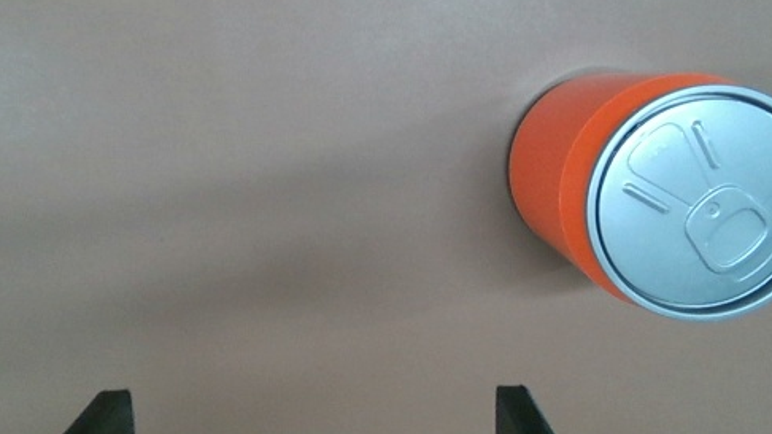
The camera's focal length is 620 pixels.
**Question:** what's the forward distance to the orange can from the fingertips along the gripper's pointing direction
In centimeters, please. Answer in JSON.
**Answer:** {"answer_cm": 25}

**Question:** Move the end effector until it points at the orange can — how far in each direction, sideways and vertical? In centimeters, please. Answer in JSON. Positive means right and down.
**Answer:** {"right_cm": 23, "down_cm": -2}

